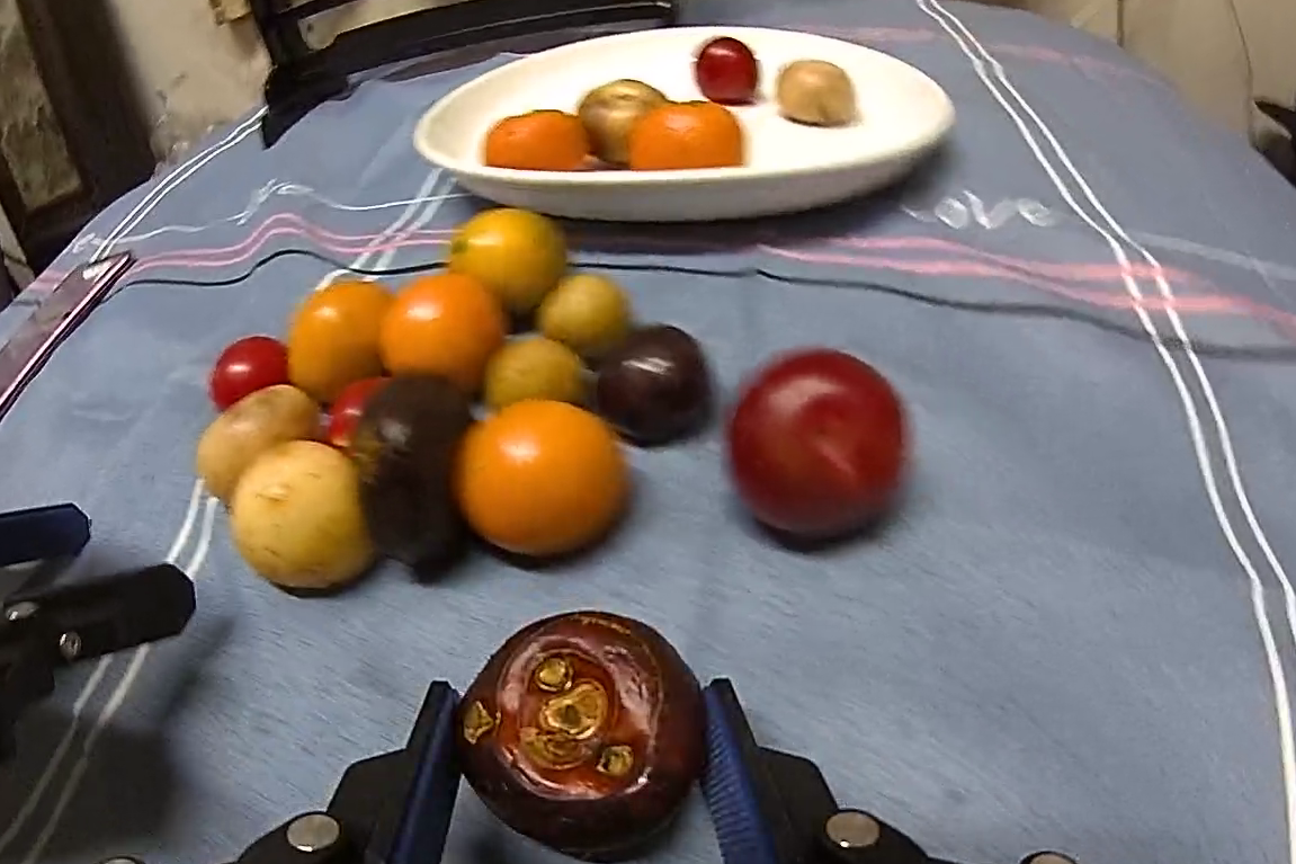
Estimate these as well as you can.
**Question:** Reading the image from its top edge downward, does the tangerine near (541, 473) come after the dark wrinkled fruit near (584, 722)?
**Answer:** no

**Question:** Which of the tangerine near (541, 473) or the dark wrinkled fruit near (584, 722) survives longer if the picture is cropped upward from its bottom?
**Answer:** the tangerine

